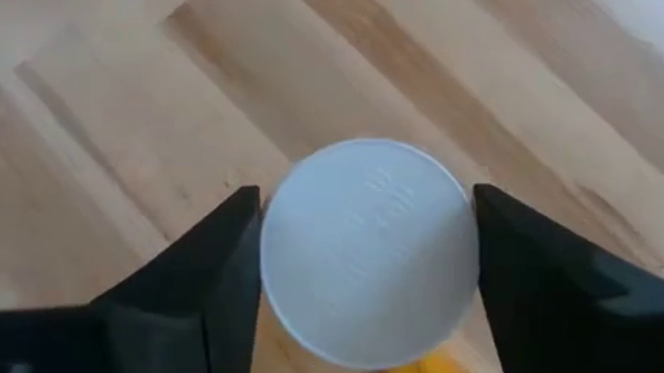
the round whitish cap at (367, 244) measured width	4.1 cm
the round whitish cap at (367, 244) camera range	9.4 cm
